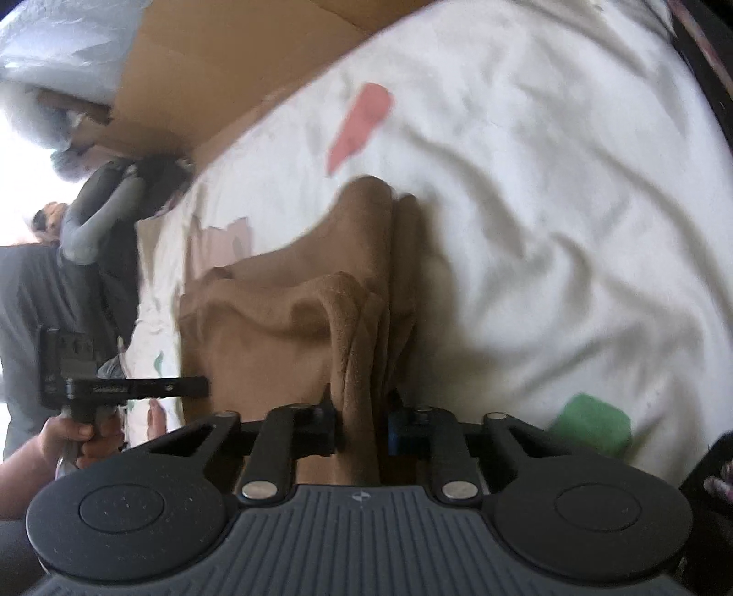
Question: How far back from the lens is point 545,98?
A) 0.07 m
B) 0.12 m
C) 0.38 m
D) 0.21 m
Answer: B

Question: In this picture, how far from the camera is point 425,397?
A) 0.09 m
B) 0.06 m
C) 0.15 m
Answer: C

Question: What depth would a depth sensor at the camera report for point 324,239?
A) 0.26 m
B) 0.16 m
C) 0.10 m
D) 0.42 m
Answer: B

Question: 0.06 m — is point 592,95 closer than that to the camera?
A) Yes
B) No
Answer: B

